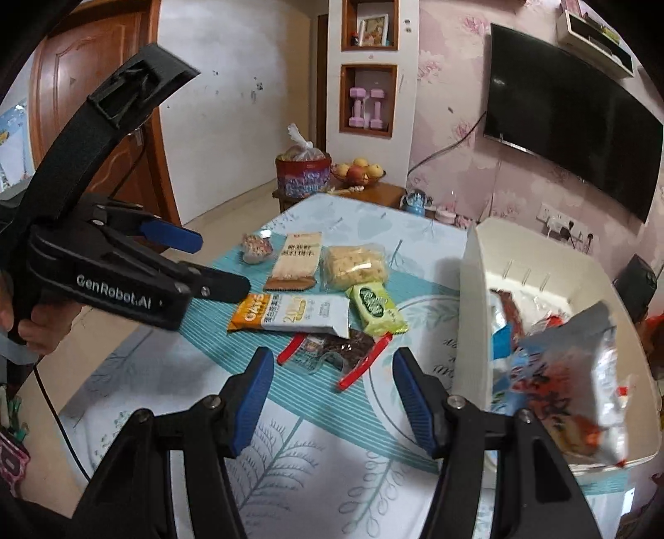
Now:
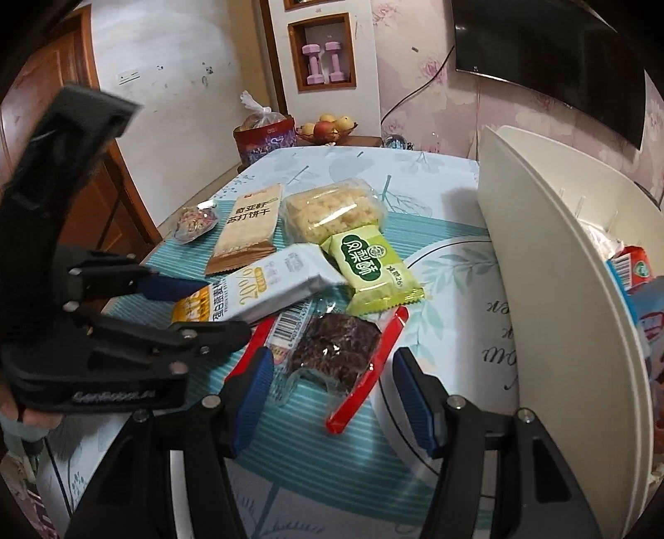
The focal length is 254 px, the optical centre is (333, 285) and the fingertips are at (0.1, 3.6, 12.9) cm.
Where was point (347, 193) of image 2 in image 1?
[368, 256]
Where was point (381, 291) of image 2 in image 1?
[383, 325]
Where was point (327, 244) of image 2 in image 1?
[350, 291]
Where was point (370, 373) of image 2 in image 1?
[365, 362]
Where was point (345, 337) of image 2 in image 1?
[355, 341]
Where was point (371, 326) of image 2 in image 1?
[370, 338]
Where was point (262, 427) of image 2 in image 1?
[293, 383]
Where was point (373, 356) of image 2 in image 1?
[368, 354]
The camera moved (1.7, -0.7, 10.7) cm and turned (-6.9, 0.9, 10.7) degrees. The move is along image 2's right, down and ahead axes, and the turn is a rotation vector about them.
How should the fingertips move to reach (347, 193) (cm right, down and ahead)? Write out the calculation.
Match in image 1: (368, 256)
Lens distortion: too large to triangulate
Estimated depth ~ 20.1 cm
Right of the camera ~ 1.2 cm
Down from the camera ~ -7.7 cm
From the fingertips = (right, down, depth) - fingertips = (1.2, -7.7, 20.1) - (0.1, 3.6, 12.9) = (1.1, -11.3, 7.2) cm
If I closed now, would that point be between the fingertips? no
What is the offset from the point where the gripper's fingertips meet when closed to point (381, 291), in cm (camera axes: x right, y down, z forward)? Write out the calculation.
Match in image 1: (383, 325)
Lens distortion: too large to triangulate
Estimated depth ~ 14.9 cm
Right of the camera = (x - centre x) * depth / focal length = (381 - 333) * 14.9 / 254 = 2.8 cm
Down from the camera = (y - centre y) * depth / focal length = (291 - 285) * 14.9 / 254 = 0.4 cm
From the fingertips = (right, down, depth) - fingertips = (2.8, 0.4, 14.9) - (0.1, 3.6, 12.9) = (2.7, -3.2, 2.0) cm
If I closed now, would that point be between the fingertips? no
